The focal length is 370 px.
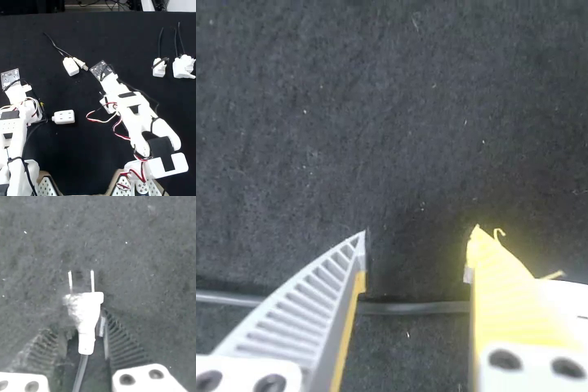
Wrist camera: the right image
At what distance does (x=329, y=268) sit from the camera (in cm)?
11.2

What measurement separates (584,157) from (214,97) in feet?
0.47

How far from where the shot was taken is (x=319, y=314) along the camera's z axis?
92mm

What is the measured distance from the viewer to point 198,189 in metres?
0.14

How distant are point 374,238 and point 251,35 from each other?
8.7 cm

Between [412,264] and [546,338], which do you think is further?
[412,264]

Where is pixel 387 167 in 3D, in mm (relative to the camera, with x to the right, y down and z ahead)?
(-2, -11, 142)

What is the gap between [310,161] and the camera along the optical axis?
14.0 centimetres

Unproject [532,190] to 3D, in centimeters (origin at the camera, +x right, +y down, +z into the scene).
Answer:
(5.7, -0.2, 14.7)

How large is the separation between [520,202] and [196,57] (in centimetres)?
13.3

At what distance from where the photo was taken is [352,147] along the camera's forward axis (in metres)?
0.14

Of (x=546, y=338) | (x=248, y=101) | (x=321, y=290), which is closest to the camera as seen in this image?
(x=546, y=338)

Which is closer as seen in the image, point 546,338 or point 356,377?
point 546,338

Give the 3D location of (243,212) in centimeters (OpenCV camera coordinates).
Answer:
(-5.4, 0.6, 13.9)

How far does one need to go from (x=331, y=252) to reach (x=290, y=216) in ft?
0.10

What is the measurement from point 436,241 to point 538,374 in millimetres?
82

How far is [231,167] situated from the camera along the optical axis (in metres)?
0.14

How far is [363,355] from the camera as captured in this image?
0.476ft

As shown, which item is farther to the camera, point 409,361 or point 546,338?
point 409,361

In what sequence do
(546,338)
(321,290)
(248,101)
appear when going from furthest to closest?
1. (248,101)
2. (321,290)
3. (546,338)

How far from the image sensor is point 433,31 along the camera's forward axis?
0.467 feet

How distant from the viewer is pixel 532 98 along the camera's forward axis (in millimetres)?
146

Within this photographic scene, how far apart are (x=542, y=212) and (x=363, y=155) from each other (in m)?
0.07
